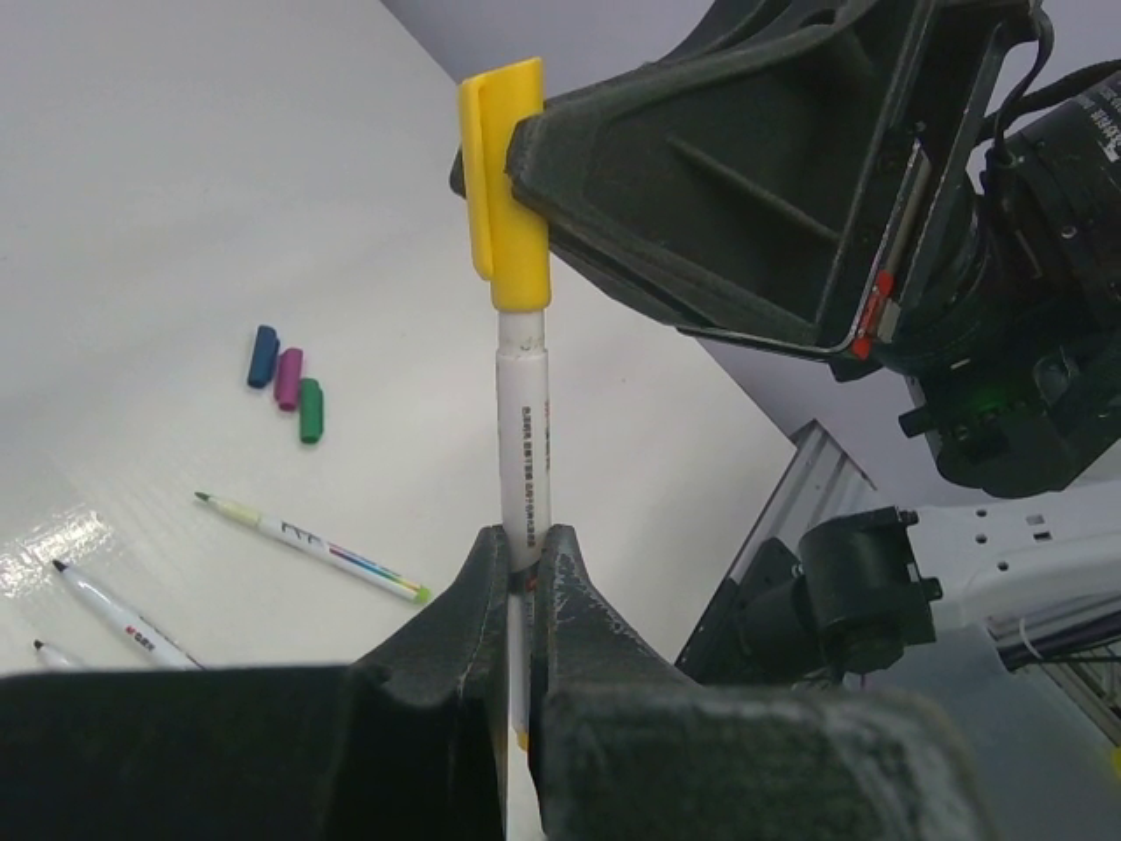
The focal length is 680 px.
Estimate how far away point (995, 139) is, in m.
0.21
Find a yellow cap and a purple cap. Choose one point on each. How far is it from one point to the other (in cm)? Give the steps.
Yellow cap: at (500, 97), depth: about 11.0 cm
Purple cap: at (286, 389), depth: about 40.6 cm
Difference across the image: about 16.1 cm
Depth difference = 40.6 - 11.0 = 29.6 cm
Distance = sqrt(difference across the image^2 + depth difference^2) = sqrt(16.1^2 + 29.6^2) = 33.7 cm
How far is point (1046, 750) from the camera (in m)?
0.63
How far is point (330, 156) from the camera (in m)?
0.55
